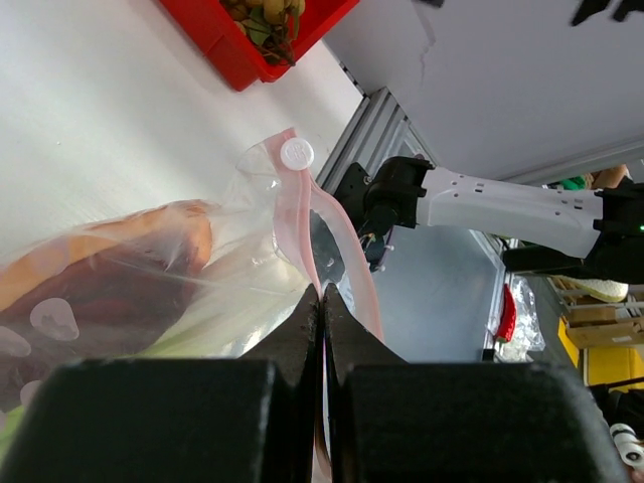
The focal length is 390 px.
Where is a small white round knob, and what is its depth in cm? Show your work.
Location: (296, 153)
Edges: (297, 138), (297, 170)
Apparent size = 170 - 138 = 32 px
True size ≈ 1.5 cm
Distance from the camera = focal length * true size / apparent size = 390 * 1.5 / 32 = 18.3 cm
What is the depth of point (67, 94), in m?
0.37
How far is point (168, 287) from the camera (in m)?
0.27
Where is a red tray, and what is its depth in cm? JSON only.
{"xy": [204, 19], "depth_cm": 43.9}
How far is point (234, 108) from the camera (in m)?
0.50
